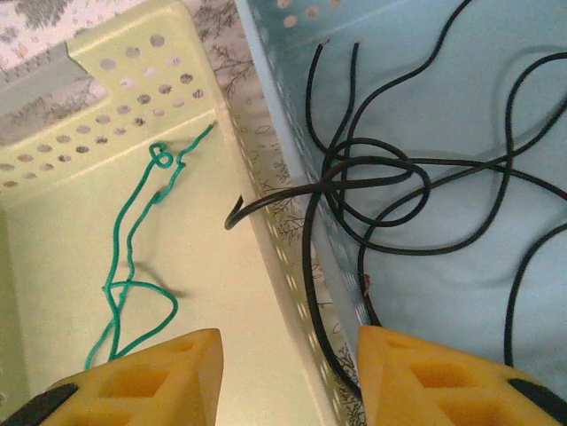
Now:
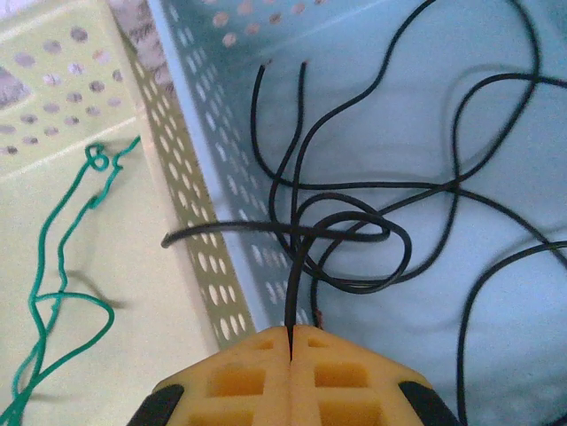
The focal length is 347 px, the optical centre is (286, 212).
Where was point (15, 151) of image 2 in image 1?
[87, 150]
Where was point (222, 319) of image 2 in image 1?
[297, 304]
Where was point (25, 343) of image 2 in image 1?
[93, 328]
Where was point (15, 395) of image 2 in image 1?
hidden
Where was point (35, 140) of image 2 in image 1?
[106, 140]
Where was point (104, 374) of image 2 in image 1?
hidden
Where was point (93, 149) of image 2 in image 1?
[156, 148]
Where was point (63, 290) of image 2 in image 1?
[130, 279]
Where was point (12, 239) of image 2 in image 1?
[83, 231]
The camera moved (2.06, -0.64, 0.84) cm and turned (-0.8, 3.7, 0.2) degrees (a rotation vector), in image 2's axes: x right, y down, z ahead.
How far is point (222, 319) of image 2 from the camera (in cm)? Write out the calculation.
Same point in image 1: (297, 304)
Lens distortion: small
Without the rotation = (297, 304) rotated by (0.8, -3.7, -0.2) degrees = (275, 299)
Parallax in x = 275 - 222 = 53 px
Pixels from centre = 275 - 286 = -11 px
Depth = (focal length × move right - pixels from centre × move ahead) / parallax = (347 × 2.06 - (-11) × 0.84) / 53 = (714.82 - (-9.24)) / 53 = 724.06 / 53 = 13.7 cm
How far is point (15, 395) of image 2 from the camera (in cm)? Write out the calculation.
Same point in image 1: hidden, so can't triangulate
Depth ≈ 20.1 cm
